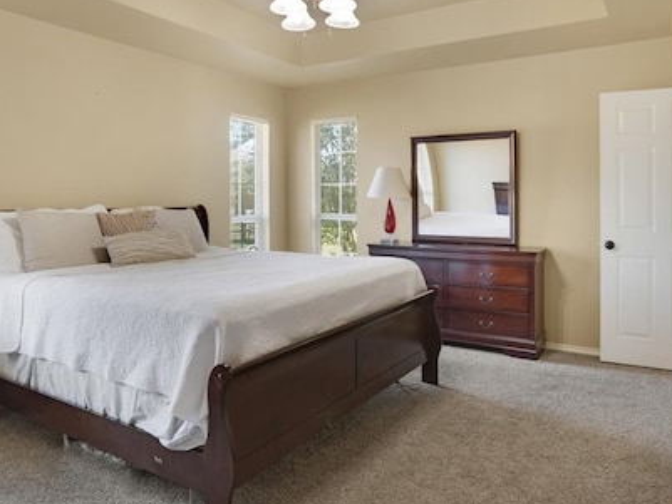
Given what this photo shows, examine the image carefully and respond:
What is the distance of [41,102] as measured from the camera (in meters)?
3.62

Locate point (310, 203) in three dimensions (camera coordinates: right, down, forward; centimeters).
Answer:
(-28, -54, 590)

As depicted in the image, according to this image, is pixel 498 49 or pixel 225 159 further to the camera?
pixel 225 159

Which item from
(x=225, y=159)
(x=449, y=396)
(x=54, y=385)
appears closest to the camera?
(x=54, y=385)

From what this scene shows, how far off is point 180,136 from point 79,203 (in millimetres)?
1123

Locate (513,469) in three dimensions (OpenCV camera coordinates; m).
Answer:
(0.83, 1.01, 2.62)

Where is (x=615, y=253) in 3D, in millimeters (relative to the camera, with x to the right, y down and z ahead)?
(2160, 3, 4257)

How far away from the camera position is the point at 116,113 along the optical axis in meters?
4.12

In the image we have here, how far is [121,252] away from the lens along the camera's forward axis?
340 centimetres

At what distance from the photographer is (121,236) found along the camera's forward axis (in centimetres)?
347

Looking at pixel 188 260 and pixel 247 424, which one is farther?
pixel 188 260

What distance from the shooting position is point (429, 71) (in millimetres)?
5034

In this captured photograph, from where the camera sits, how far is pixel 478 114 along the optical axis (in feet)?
15.9

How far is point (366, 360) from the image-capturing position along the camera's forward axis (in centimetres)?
300

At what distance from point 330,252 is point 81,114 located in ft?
9.49

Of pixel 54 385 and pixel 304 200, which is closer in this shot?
pixel 54 385

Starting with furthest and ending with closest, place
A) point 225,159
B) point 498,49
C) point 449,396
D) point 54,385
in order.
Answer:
point 225,159, point 498,49, point 449,396, point 54,385

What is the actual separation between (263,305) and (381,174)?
119 inches

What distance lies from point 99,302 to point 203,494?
94cm

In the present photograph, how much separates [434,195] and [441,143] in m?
0.49

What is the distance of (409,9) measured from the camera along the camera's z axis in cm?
425

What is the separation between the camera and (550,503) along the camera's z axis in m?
2.35

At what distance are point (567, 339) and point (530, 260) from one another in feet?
2.75
